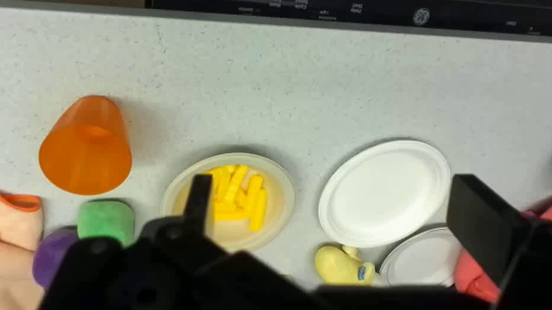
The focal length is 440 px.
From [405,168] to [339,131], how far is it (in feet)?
0.380

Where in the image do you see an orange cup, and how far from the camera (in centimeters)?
(86, 152), 42.9 centimeters

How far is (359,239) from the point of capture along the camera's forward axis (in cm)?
61.7

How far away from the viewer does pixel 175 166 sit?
19.50 inches

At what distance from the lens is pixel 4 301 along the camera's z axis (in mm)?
522

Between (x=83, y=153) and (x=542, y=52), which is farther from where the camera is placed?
(x=542, y=52)

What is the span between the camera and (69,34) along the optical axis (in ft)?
1.257

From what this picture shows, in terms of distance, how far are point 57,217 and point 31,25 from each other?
231 mm

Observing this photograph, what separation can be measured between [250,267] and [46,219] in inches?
18.96

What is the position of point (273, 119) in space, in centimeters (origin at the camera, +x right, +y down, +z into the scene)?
(-0.3, -4.0, 48.9)

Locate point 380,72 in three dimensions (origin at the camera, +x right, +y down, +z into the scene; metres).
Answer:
(0.114, -0.092, 0.487)

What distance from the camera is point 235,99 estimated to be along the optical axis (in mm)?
464

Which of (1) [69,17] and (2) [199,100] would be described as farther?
(2) [199,100]

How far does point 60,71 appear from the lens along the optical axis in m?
0.401

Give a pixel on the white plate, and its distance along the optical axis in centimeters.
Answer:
(385, 193), 59.5 centimeters

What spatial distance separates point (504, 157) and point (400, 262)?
0.209 metres

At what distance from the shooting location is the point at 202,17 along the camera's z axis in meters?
0.412

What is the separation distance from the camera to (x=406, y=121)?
21.11 inches

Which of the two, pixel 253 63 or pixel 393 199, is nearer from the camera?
pixel 253 63
